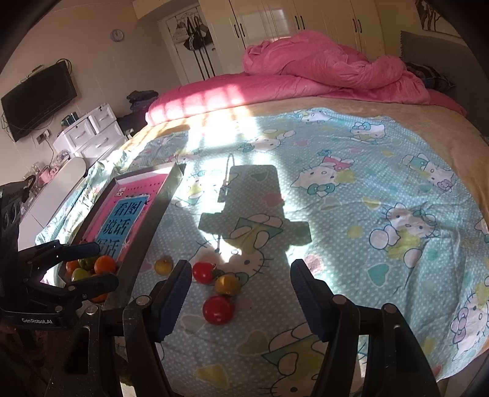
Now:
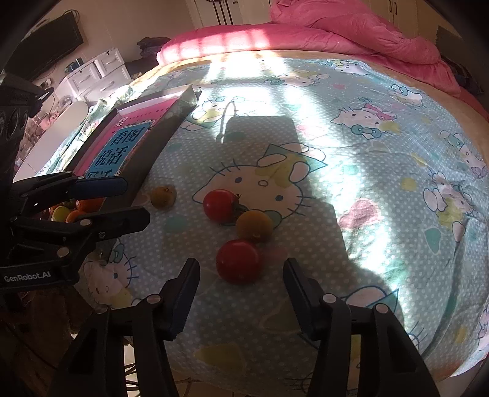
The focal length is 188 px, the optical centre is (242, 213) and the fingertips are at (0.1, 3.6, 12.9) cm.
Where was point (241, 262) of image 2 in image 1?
[218, 311]
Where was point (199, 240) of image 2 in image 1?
[192, 296]
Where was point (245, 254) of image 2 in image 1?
[220, 305]
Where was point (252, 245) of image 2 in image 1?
[225, 299]
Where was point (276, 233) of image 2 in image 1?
[244, 288]
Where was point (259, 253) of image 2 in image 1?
[231, 304]
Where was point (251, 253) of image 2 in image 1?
[225, 304]
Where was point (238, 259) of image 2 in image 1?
[216, 309]
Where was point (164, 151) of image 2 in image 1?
[160, 226]
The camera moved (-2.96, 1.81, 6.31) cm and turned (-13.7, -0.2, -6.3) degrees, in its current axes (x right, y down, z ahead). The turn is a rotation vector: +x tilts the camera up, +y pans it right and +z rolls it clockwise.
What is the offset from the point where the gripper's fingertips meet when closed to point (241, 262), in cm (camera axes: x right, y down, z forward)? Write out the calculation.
In image 1: (218, 311)
Lens distortion: too large to triangulate
Estimated depth ≈ 11.2 cm
Right of the camera = (x - centre x) * depth / focal length = (241 - 242) * 11.2 / 188 = -0.1 cm
Down from the camera = (y - centre y) * depth / focal length = (262 - 213) * 11.2 / 188 = 2.9 cm
From the fingertips = (right, down, depth) - fingertips = (-0.1, 2.9, 11.2) - (0.1, 3.6, 12.9) = (-0.2, -0.7, -1.7) cm
Is that point where the fingertips would close? maybe
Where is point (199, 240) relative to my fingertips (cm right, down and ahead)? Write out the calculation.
In image 1: (192, 296)
Lens distortion: small
Corrected for the turn = (192, 296) rotated by (13.7, 0.2, 6.3) degrees = (190, 241)
Disparity in x = 190 - 199 = -9 px, too small to triangulate
Estimated depth ≈ 15.0 cm
Right of the camera = (x - centre x) * depth / focal length = (199 - 242) * 15.0 / 188 = -3.4 cm
Down from the camera = (y - centre y) * depth / focal length = (240 - 213) * 15.0 / 188 = 2.2 cm
From the fingertips = (right, down, depth) - fingertips = (-3.4, 2.2, 15.0) - (0.1, 3.6, 12.9) = (-3.5, -1.4, 2.1) cm
Is that point where the fingertips would close? no
